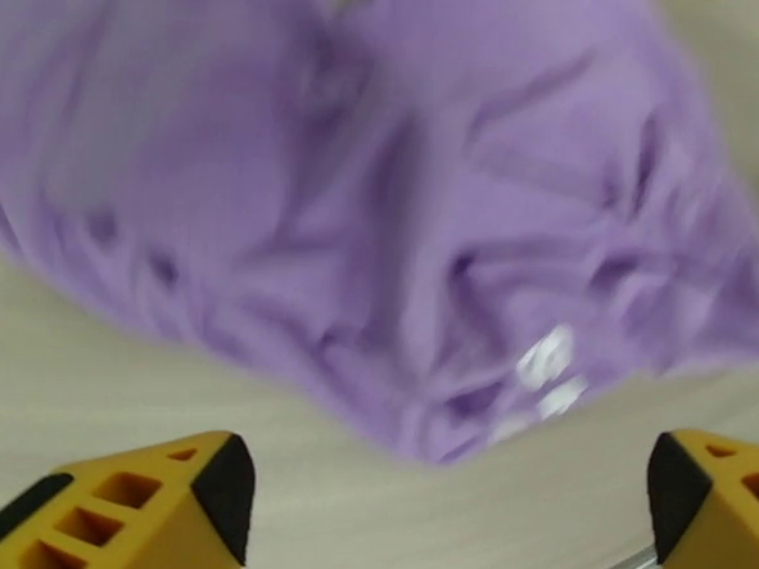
<question>pointing line of jaws within 0.02 m of the purple cloth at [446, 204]
Answer yes or no.</question>
<answer>no</answer>
<question>What distance along the pointing axis separates the jaws from the purple cloth? Measure in m.</question>
<answer>0.184</answer>
